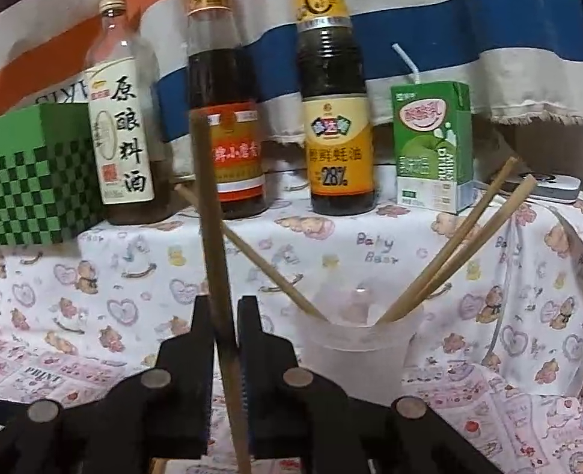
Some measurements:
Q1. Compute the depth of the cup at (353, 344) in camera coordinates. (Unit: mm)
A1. 218 millimetres.

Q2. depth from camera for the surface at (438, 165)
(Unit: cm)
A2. 28.4 centimetres.

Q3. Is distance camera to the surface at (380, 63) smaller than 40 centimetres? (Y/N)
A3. Y.

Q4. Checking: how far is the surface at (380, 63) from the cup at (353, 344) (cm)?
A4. 25.1 centimetres.

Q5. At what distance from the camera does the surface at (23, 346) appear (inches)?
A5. 13.8 inches.

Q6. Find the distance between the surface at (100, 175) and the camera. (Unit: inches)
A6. 12.7 inches.

